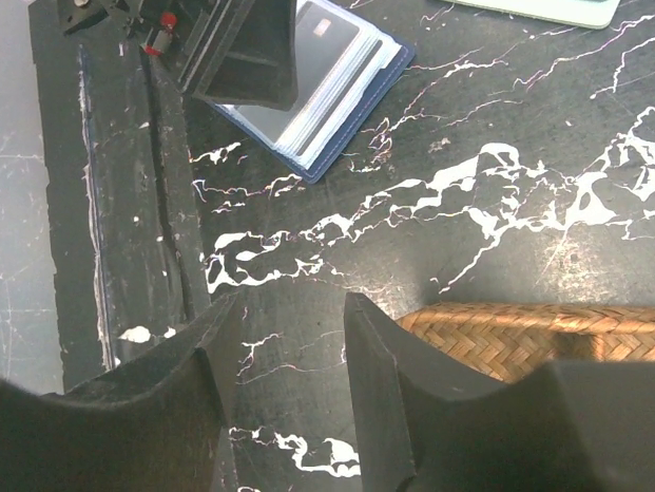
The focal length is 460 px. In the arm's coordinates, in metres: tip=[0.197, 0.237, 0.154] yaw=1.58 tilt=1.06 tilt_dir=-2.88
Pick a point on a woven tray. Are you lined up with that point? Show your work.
Woven tray: pixel (500, 338)
Going straight down, the gripper lands at: (375, 301)
Offset right in the picture ≈ 0.069 m
Offset up in the picture ≈ -0.021 m
Picture right, in the arm's axes = (cos(yaw), sin(yaw)) = (cos(1.58), sin(1.58)) = (-0.009, 1.000)
Picture up, in the arm's axes = (-sin(yaw), cos(yaw)) = (-1.000, -0.009)
Move = offset right × picture right + offset up × picture up = 0.069 × (-0.009, 1.000) + (-0.021) × (-1.000, -0.009) = (0.020, 0.069) m
Goal = tip + move = (0.197, 0.237) + (0.020, 0.069) = (0.217, 0.306) m
Length of the move = √(0.020² + 0.069²) = 0.072 m
Lined up (within 0.02 m)? 0.072 ≥ 0.02, so no
